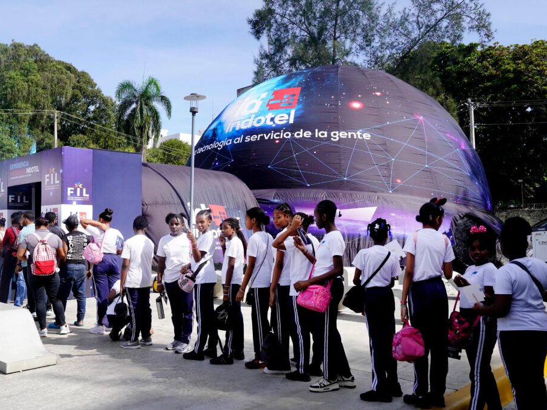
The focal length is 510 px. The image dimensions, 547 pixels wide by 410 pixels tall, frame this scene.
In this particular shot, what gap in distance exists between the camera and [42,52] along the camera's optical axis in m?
38.8

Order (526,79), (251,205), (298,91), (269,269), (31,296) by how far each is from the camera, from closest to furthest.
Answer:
(269,269) < (31,296) < (251,205) < (298,91) < (526,79)

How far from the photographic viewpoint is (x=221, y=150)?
1817 cm

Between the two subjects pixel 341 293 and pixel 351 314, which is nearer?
pixel 341 293

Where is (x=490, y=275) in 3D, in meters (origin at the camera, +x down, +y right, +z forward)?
(0.52, 1.60, 3.83)

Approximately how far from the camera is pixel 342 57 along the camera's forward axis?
3684 cm

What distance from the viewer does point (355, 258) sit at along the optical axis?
4643 millimetres

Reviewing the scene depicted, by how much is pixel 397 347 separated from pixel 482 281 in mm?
818

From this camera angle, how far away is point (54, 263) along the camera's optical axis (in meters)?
6.84

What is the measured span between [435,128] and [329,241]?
14.9 m

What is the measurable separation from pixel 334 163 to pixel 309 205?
1866mm

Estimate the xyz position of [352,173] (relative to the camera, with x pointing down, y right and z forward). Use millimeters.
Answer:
(-1017, 2514, 16515)

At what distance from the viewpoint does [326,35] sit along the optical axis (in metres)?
37.1

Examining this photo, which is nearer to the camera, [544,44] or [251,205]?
[251,205]

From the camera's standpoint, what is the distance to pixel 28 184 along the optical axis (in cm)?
1189

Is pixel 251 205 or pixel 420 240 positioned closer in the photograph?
pixel 420 240

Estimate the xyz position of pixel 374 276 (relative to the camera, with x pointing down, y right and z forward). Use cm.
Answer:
(61, 86, 440)

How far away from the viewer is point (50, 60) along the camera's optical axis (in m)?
39.2

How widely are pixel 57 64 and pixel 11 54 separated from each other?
340 centimetres

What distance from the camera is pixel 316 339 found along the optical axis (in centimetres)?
482

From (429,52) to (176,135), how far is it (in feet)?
150

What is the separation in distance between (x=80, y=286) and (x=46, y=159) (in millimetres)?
3978

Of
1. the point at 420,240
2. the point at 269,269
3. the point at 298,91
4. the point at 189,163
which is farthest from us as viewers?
the point at 189,163
